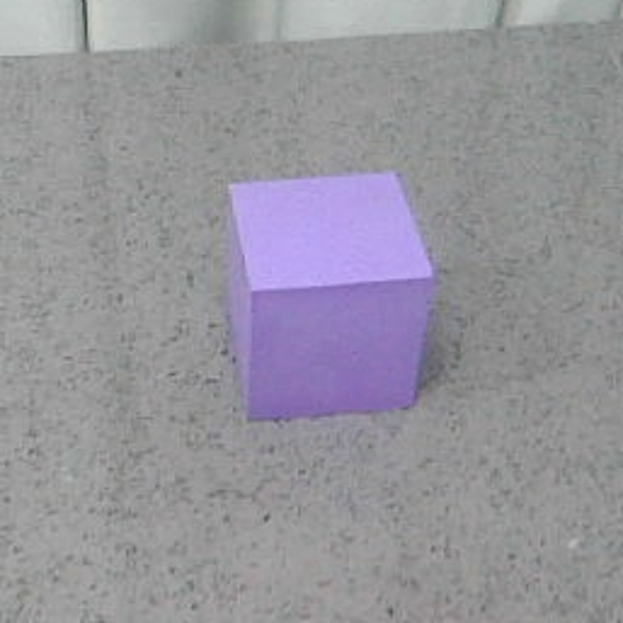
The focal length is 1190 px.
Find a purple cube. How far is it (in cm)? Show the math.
Position in the image: (330, 277)
Endpoints: (323, 177), (339, 411)
Size in pixels = √((339 - 323)² + (411 - 177)²) = 235 px
Real size ≈ 8.2 cm
Distance from the camera = focal length · real size / size in pixels = 1190 · 8.2 / 235 = 41.5 cm
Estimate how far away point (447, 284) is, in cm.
47.5
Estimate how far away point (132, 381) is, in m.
0.438
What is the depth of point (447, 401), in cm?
42.9
